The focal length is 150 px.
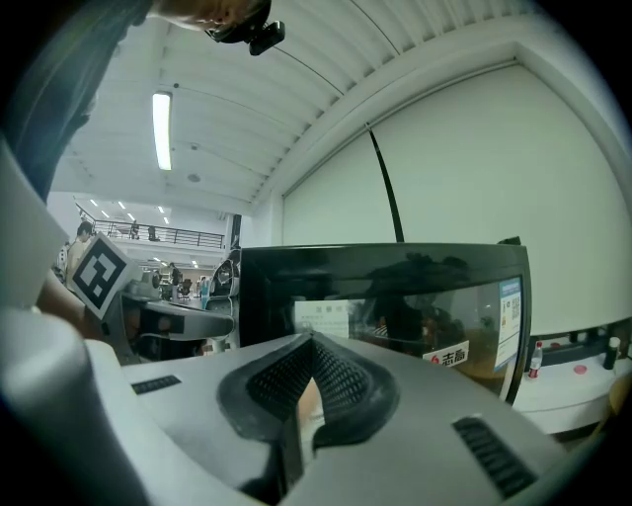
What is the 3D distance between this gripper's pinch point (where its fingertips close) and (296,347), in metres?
0.020

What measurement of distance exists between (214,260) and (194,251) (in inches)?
36.46

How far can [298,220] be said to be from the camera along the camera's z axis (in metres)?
2.011

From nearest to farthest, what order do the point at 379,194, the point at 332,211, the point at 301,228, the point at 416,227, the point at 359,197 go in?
1. the point at 416,227
2. the point at 379,194
3. the point at 359,197
4. the point at 332,211
5. the point at 301,228

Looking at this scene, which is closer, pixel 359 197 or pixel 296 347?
pixel 296 347

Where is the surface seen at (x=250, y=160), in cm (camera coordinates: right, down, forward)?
(-98.3, -145.7, 191.0)

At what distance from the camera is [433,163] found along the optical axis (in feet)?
2.670

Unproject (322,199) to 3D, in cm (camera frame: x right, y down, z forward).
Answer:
(7.7, -68.6, 168.2)

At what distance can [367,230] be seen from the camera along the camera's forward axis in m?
1.205

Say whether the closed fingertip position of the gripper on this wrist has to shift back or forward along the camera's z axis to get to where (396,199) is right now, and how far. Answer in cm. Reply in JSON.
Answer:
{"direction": "forward", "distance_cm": 93.5}

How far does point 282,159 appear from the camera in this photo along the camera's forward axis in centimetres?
196.7

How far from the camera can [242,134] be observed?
1472mm

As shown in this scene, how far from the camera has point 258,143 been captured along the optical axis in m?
1.657

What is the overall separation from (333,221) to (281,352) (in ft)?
4.964

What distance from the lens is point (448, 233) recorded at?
29.73 inches

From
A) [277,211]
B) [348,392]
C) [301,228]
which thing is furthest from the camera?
[277,211]

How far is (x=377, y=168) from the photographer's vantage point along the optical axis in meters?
1.157

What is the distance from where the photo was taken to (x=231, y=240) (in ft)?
16.734

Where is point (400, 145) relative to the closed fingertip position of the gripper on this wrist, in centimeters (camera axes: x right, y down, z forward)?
(72.9, -100.8, 89.3)

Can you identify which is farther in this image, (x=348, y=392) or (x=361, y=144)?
(x=361, y=144)

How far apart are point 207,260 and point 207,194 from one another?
4010mm

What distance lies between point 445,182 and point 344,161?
1.059 metres

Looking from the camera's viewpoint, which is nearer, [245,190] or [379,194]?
[379,194]

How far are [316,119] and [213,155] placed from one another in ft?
4.965

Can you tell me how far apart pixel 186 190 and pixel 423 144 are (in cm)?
350.2

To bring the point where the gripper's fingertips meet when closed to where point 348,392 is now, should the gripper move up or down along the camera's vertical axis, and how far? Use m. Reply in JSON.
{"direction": "down", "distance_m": 0.021}

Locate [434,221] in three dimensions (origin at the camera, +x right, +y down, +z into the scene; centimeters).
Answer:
(79.1, -23.7, 82.5)
